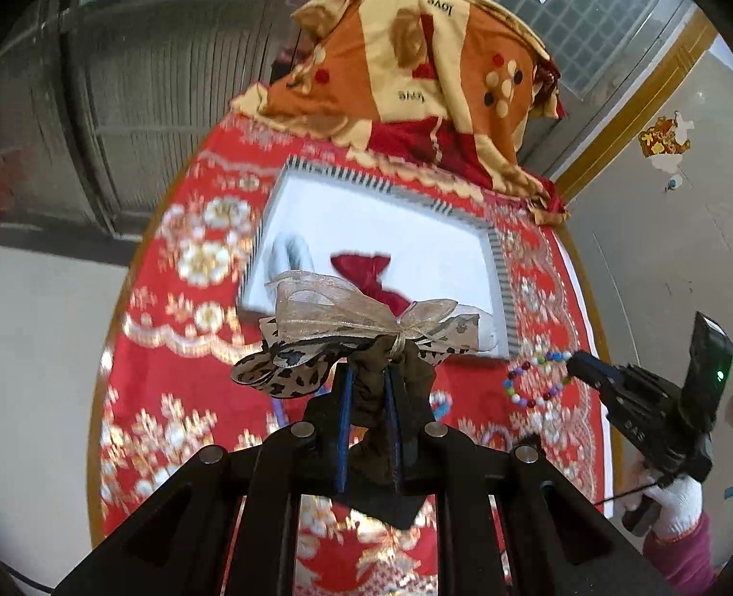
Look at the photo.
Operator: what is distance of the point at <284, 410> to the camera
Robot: 10.0 in.
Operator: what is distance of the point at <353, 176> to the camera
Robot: 15.1 in.
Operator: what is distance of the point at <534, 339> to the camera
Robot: 16.1 in.
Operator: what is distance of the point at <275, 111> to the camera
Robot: 17.0 in.
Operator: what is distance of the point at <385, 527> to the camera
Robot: 8.9 in.
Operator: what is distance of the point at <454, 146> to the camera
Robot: 21.4 in.
